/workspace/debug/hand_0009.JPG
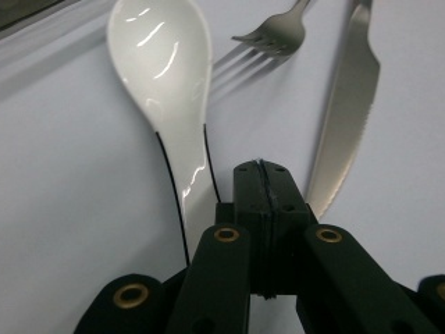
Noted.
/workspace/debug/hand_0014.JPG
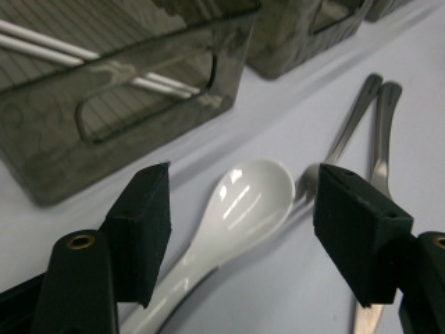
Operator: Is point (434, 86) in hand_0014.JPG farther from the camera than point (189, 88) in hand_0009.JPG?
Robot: Yes
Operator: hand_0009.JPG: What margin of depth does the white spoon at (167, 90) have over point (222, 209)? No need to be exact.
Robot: ~41 millimeters
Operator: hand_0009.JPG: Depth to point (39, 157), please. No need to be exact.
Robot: ~120 millimeters
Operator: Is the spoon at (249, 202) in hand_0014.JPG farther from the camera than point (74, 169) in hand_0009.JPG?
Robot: Yes
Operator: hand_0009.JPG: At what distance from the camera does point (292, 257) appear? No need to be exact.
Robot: ~76 millimeters
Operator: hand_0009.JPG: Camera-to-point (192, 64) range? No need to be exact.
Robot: ~129 millimeters
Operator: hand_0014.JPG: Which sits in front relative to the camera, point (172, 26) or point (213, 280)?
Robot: Point (213, 280)
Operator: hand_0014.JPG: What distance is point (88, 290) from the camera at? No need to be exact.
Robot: ~54 millimeters
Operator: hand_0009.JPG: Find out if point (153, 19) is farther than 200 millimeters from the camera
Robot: No
